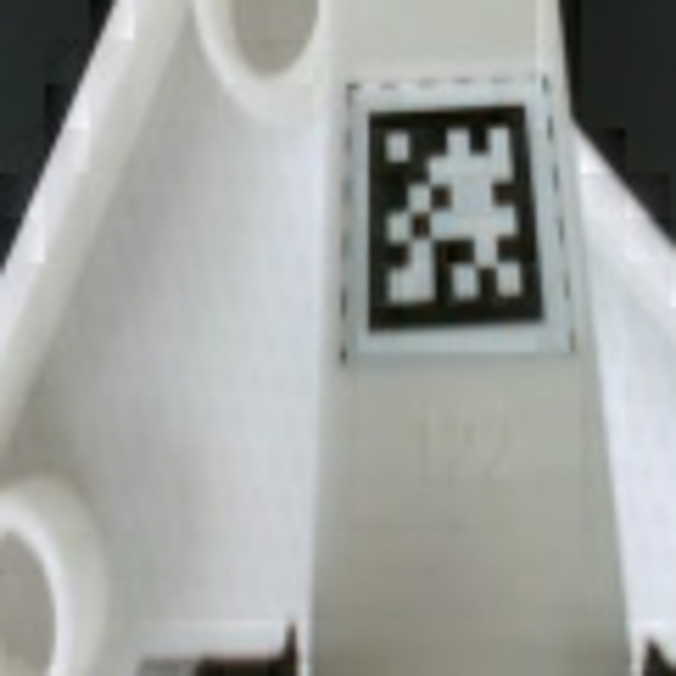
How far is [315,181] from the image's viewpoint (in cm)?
22.7

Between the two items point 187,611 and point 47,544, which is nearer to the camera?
point 47,544

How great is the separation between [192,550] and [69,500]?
31mm

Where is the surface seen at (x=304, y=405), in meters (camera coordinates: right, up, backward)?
(-0.009, -0.010, -0.228)

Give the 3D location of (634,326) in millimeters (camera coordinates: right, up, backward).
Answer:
(76, 1, -221)

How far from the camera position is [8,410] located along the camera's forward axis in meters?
0.226

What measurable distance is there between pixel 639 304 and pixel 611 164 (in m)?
0.022

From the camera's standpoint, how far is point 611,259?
218 mm

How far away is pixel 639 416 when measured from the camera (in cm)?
22.2

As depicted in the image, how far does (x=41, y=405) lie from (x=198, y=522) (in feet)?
0.142

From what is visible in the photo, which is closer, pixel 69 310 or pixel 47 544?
pixel 47 544

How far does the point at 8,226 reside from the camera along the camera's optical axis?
23.5cm

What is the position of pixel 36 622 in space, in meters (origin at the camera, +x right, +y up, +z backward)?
(-0.076, -0.040, -0.233)

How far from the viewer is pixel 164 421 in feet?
0.758

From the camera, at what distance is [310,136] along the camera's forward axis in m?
0.228

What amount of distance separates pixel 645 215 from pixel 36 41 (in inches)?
6.16

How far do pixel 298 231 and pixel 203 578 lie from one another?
55 millimetres

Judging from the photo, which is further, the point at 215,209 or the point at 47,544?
the point at 215,209

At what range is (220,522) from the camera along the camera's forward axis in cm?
23.0

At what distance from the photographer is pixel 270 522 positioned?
22.9 cm

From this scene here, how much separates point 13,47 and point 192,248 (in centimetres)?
5.6
